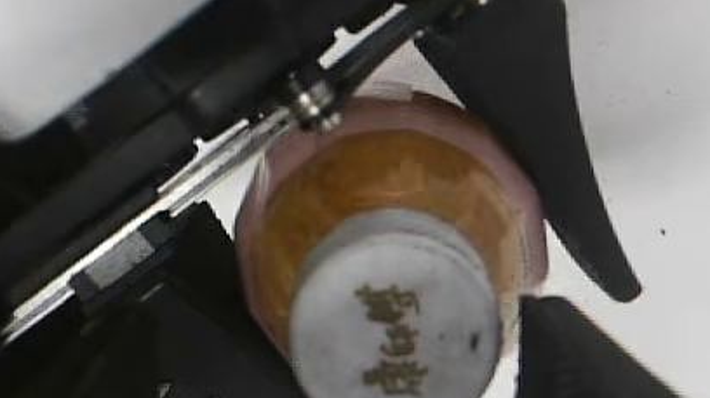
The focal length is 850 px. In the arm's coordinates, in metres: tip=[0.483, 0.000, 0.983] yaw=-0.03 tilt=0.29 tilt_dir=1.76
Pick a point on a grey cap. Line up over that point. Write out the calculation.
Grey cap: pixel (397, 332)
Where the gripper would land: (341, 366)
Offset right in the image: about 0.008 m
Offset up in the image: about 0.007 m
Image right, in the arm's axes = (cos(yaw), sin(yaw)) = (cos(-0.03), sin(-0.03)) = (1.000, -0.030)
Image up, in the arm's axes = (-sin(yaw), cos(yaw)) = (0.030, 1.000)
Move = offset right * image right + offset up * image up = 0.008 * (1.000, -0.030) + 0.007 * (0.030, 1.000) = (0.008, 0.007) m
Target = tip + move = (0.483, 0.000) + (0.008, 0.007) = (0.491, 0.007) m
Length of the move = sqrt(0.008^2 + 0.007^2) = 0.011 m
Lined up to begin with (within 0.02 m)? 0.011 < 0.02, so yes
